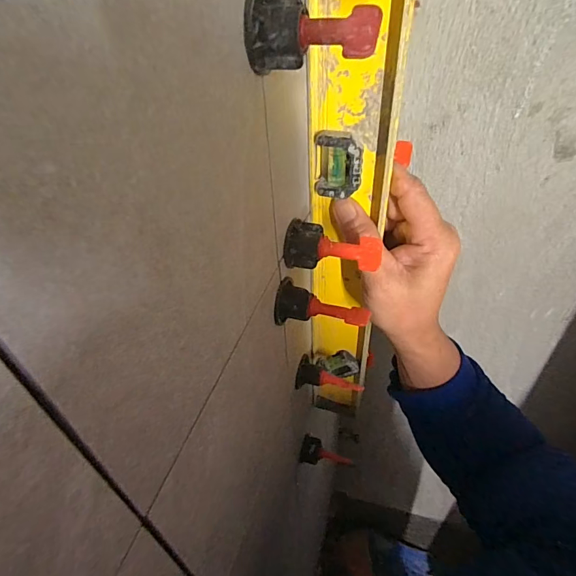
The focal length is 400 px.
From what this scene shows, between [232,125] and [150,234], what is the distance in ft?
0.209

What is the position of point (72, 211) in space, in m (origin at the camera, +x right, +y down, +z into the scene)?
(-0.048, -0.017, 0.088)

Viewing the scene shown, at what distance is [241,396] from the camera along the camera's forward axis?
8.62 inches

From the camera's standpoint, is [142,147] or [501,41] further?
[501,41]

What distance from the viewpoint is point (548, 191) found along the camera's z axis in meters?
0.473

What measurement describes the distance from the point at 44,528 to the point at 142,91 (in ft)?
0.364

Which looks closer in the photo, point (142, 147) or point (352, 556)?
point (142, 147)

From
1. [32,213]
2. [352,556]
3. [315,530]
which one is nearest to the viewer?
[32,213]

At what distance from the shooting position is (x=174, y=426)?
0.150 meters

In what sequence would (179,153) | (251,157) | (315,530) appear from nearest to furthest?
(179,153) < (251,157) < (315,530)

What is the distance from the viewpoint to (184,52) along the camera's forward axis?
11.7 centimetres

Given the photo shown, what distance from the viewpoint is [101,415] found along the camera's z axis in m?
0.108

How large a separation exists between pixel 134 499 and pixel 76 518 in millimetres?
30

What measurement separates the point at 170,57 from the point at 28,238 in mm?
66

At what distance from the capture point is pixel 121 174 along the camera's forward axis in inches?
3.95

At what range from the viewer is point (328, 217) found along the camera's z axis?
297 millimetres

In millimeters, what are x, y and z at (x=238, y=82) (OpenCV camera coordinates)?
(-19, -79, 152)

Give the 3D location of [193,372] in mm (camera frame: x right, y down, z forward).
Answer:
(-38, 34, 158)

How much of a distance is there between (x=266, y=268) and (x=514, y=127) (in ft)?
1.233

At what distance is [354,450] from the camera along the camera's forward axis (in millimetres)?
1170

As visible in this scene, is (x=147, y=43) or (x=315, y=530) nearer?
(x=147, y=43)

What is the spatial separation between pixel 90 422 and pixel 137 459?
33 mm

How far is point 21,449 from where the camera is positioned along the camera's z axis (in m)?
0.085
